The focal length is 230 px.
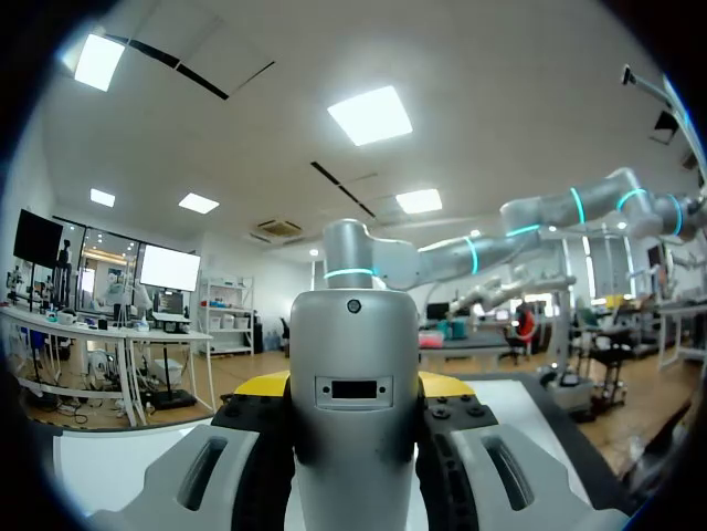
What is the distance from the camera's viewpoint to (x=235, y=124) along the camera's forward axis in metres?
1.69

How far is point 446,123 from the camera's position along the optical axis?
5.796 feet

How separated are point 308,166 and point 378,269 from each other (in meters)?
2.47

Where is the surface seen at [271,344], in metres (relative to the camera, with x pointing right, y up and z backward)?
(-2.132, -1.730, -5.244)

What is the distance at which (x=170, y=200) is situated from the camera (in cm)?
280.4

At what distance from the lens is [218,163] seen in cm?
221.2

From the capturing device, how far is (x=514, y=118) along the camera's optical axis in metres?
1.49

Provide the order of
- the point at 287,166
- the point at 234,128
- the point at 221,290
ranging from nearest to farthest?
1. the point at 234,128
2. the point at 287,166
3. the point at 221,290

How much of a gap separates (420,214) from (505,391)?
362.7 centimetres

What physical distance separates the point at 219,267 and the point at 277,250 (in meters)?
1.50

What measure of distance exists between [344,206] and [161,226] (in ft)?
13.31

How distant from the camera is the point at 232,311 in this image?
4.24 m

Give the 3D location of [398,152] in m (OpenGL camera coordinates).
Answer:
(0.428, 1.319, -2.281)

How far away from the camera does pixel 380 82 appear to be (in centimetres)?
137.8

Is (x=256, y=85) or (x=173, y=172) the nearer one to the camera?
(x=256, y=85)

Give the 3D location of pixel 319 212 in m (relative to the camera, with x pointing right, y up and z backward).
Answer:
(-0.653, 1.012, -3.794)

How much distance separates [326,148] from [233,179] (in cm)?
137.6

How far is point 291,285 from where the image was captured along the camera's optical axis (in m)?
6.01

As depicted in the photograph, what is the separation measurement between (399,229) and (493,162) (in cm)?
230.2

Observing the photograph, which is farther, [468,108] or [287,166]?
[287,166]

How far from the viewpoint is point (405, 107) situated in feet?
5.39

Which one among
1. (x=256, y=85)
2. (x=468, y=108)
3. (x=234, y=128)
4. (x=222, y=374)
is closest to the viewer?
(x=256, y=85)

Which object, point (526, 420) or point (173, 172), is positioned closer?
point (526, 420)
